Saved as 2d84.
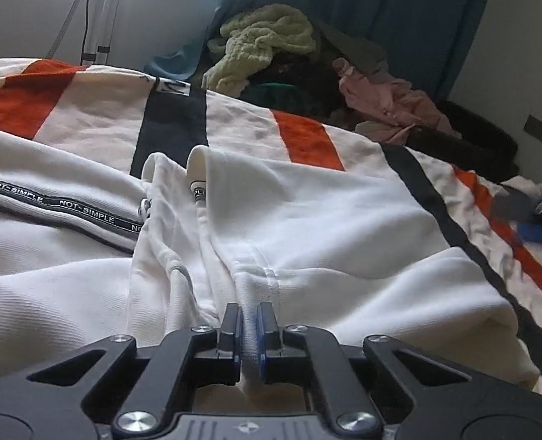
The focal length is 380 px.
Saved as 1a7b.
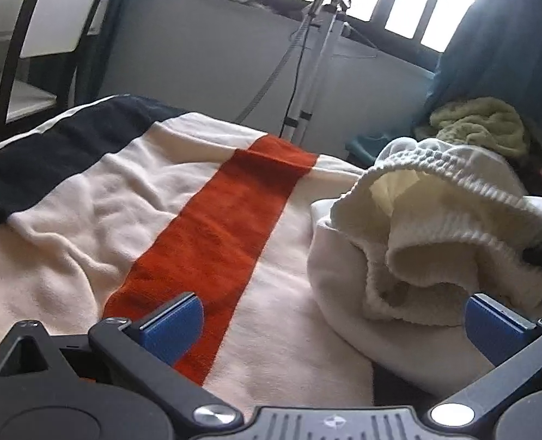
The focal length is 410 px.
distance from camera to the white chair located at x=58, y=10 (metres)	1.04
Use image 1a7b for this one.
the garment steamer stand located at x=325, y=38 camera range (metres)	1.42
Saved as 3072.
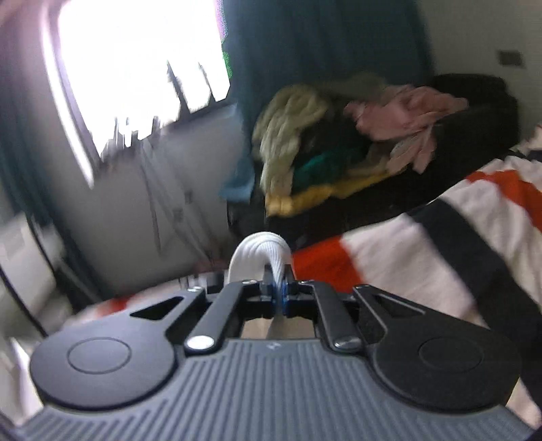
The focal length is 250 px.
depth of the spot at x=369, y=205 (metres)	0.93
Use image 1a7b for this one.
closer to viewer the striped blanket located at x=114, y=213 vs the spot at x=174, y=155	striped blanket located at x=114, y=213
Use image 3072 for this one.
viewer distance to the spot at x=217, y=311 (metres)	0.07
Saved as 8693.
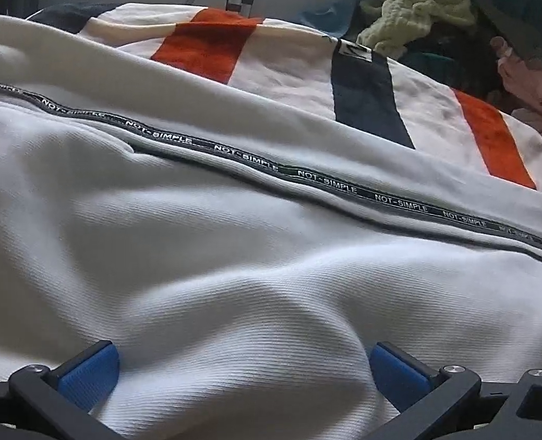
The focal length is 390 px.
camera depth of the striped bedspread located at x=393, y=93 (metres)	0.49
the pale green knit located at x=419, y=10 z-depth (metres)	1.10
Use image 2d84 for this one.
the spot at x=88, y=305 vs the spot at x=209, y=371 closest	spot at x=209, y=371
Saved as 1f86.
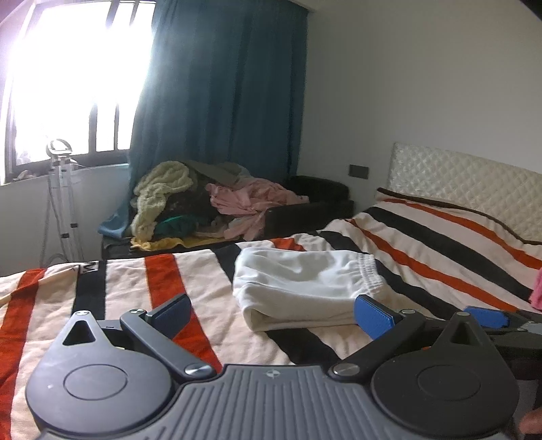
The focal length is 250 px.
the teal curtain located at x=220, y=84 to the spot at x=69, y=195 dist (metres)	1.38
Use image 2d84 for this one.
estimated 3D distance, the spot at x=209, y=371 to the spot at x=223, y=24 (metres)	1.56
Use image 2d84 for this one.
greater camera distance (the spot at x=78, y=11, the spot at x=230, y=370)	spot at x=78, y=11
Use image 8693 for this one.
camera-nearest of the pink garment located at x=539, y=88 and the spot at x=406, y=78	spot at x=406, y=78
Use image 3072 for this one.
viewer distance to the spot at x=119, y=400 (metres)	0.03
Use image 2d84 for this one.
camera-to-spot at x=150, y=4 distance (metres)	1.40
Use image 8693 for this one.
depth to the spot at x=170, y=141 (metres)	0.22
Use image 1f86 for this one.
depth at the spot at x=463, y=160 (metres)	1.06
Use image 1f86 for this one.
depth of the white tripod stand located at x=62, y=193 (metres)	1.22
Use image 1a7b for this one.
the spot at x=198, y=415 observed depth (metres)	0.07
